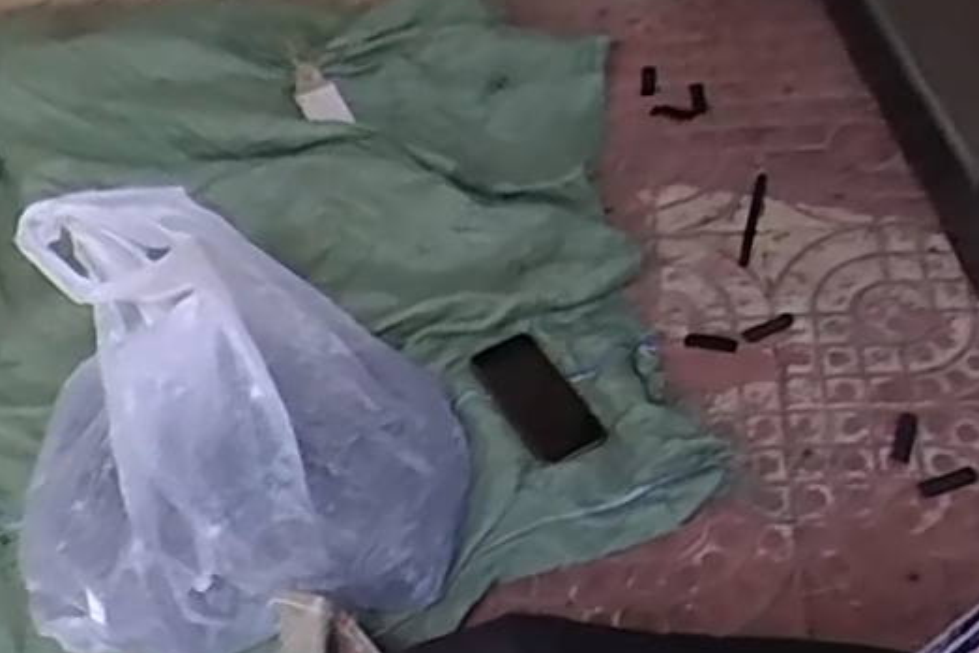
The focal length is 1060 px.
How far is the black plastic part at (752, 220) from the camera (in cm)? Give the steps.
Endpoints: (762, 172), (743, 268)
True size ≈ 11.7 cm
Apparent size = sqrt((762 - 743)^2 + (268 - 172)^2) = 98 px
Distance from the camera = focal length * true size / apparent size = 1060 * 11.7 / 98 = 126.6 cm
